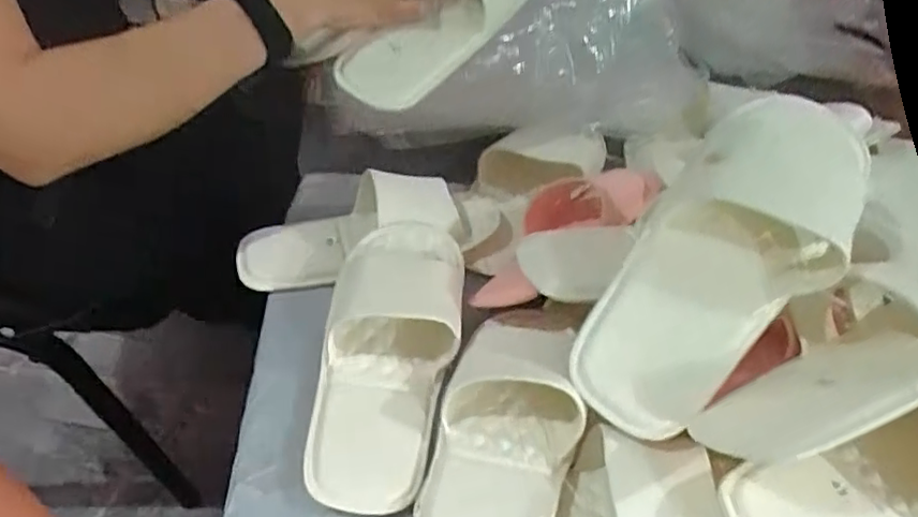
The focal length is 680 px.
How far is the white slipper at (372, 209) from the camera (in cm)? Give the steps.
Edge pixels: (235, 266), (496, 203)
Real size parallel to the image plane: about 24.5 cm
Apparent size = sqrt((496 - 235)^2 + (266 - 203)^2) = 268 px
Distance = focal length * real size / apparent size = 680 * 24.5 / 268 = 62.2 cm
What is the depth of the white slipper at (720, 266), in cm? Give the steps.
Edge pixels: (849, 103), (615, 426)
Real size parallel to the image plane: about 27.4 cm
Apparent size = sqrt((849 - 615)^2 + (426 - 103)^2) = 399 px
Distance = focal length * real size / apparent size = 680 * 27.4 / 399 = 46.7 cm
